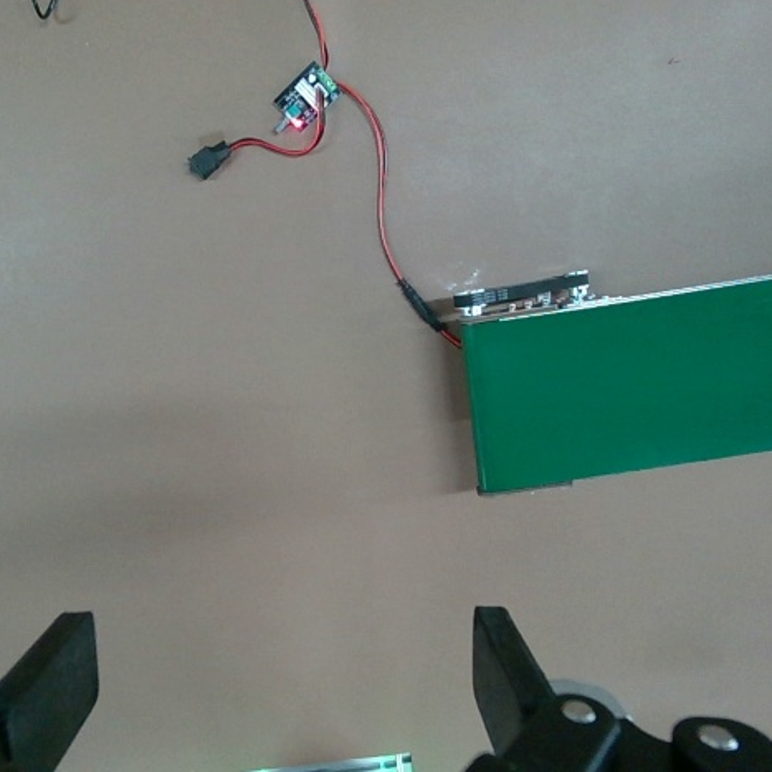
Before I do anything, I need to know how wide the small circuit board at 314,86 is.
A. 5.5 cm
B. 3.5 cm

B.

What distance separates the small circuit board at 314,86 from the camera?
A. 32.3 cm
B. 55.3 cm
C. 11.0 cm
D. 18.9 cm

B.

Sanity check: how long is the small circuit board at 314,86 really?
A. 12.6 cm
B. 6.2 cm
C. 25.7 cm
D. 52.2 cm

B.

